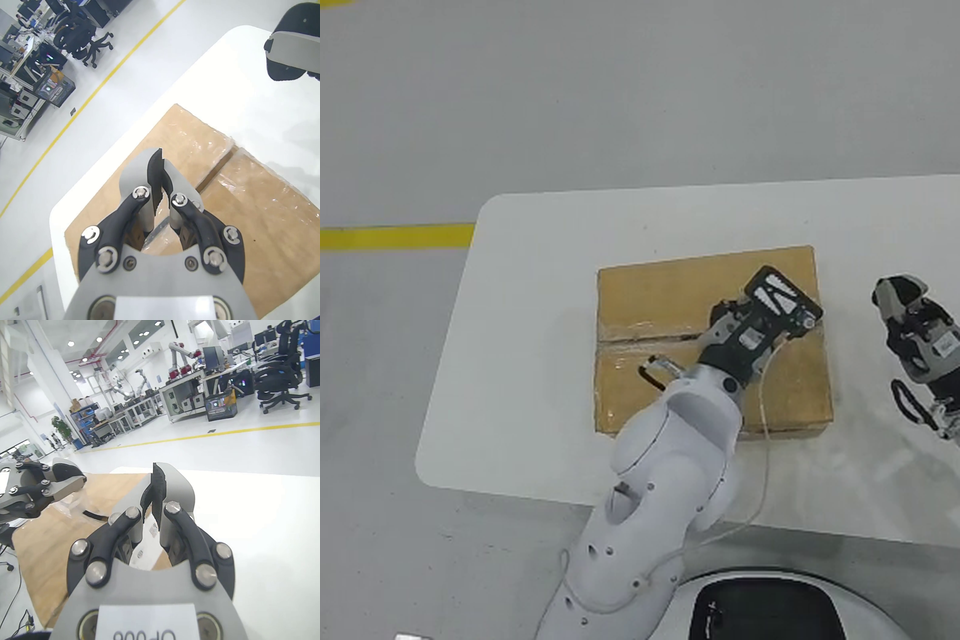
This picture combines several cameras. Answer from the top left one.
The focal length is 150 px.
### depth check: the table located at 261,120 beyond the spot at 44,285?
no

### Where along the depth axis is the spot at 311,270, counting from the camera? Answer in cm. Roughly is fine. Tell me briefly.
The z-distance from the camera to the spot at 311,270 is 11 cm.

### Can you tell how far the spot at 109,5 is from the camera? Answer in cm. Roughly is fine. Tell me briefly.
From the viewpoint of this photo, the spot at 109,5 is 248 cm away.

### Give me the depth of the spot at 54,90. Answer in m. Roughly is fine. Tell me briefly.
The camera sees the spot at 54,90 at a depth of 2.28 m.

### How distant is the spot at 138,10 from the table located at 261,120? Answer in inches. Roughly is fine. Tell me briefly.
As the crow flies, the table located at 261,120 to the spot at 138,10 is 124 in.

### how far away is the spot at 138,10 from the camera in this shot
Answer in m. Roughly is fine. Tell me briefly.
The range from the camera to the spot at 138,10 is 2.27 m.

